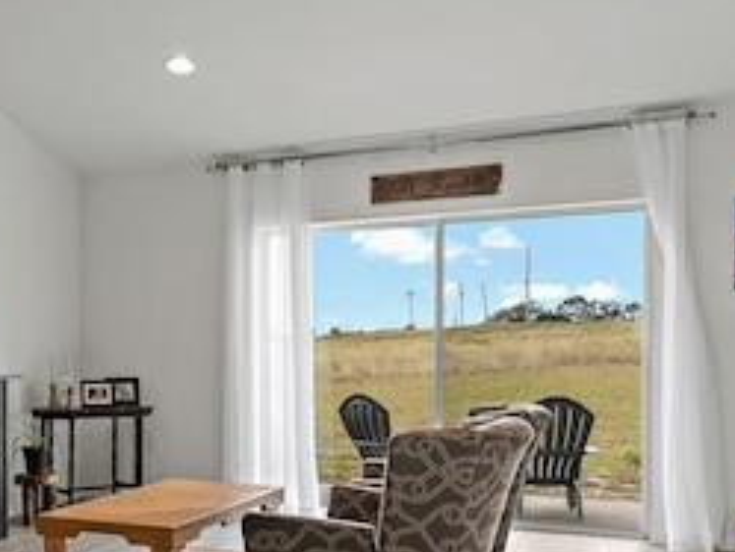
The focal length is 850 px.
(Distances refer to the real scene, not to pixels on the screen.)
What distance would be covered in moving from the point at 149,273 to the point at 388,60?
240 cm

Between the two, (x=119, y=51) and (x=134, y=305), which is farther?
(x=134, y=305)

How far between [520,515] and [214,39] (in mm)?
3588

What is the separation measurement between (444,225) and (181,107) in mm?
1875

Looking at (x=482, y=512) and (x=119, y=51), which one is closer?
(x=482, y=512)

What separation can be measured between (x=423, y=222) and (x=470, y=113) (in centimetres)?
79

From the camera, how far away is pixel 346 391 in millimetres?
5901

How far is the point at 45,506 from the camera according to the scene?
5078 mm

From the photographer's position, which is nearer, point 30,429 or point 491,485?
point 491,485

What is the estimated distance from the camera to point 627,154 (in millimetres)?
5593

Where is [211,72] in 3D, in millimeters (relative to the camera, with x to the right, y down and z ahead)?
(-940, -1178, 4990)

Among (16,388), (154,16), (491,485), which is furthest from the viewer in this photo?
(16,388)

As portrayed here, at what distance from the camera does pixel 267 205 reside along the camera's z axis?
233 inches

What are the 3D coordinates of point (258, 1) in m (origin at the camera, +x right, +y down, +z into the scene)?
(-0.58, -1.36, 4.37)

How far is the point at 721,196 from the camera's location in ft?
17.9

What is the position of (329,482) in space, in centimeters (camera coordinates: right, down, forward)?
(-29, 144, 586)

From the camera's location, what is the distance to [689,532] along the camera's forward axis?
5.12 meters

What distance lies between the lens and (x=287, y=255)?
19.2ft

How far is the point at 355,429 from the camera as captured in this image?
5.72 metres

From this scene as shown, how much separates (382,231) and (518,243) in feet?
2.83

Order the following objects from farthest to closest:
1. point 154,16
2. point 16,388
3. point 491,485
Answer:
point 16,388 > point 154,16 > point 491,485

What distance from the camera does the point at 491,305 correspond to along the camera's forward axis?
19.0 ft

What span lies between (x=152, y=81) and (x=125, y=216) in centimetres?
150
